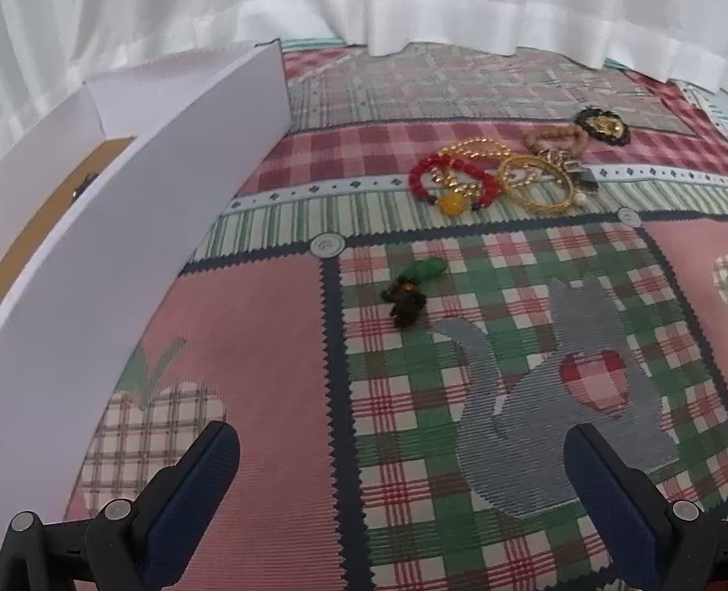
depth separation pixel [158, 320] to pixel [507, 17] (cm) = 19.9
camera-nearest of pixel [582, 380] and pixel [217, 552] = pixel [217, 552]
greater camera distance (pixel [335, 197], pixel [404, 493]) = pixel [335, 197]
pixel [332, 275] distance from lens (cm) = 25.3
